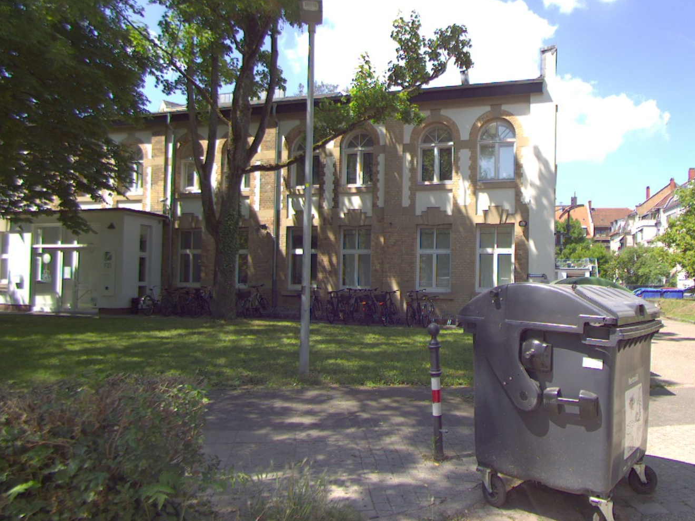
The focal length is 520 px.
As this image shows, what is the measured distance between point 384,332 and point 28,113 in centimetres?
1005

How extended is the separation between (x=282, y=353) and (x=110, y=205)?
562 inches

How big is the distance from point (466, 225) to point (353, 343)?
371 inches

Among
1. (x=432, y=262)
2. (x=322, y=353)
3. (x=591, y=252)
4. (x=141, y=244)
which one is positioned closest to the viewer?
(x=322, y=353)

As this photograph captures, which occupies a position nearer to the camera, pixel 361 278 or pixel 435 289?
pixel 435 289

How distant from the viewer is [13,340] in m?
9.61

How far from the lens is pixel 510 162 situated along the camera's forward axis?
17.2 meters

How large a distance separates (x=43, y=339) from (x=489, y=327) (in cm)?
928

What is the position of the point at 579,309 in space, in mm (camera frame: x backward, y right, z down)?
(-2802, 1300, 264)

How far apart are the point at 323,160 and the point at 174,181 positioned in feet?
21.7

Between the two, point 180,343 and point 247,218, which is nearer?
point 180,343

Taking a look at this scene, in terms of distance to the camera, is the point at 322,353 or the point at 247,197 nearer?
the point at 322,353

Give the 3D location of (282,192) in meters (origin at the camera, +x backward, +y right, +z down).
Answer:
(-19.97, -2.39, -2.44)

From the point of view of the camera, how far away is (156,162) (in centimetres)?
2190

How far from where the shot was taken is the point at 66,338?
10071 mm

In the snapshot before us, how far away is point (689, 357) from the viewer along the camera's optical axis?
29.4 feet

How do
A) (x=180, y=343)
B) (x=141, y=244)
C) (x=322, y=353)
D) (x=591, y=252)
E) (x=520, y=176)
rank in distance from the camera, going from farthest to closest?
(x=591, y=252) > (x=141, y=244) > (x=520, y=176) > (x=180, y=343) > (x=322, y=353)

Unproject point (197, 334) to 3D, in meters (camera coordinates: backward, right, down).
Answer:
(-10.63, -2.93, 1.40)

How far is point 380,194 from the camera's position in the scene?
60.9 feet

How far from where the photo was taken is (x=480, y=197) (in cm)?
1730

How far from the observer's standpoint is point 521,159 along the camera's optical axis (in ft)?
55.0

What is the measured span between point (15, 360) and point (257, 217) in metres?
12.9

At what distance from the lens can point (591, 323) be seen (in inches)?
111
